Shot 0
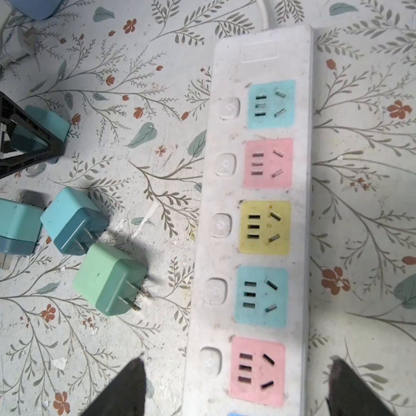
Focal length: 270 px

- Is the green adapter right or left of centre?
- Left.
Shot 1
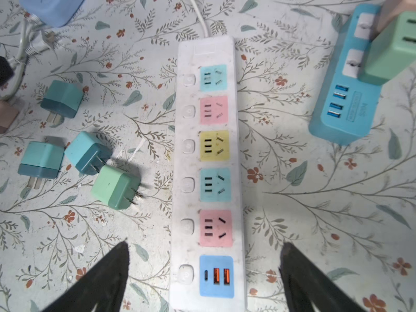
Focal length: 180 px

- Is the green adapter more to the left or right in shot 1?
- Right.
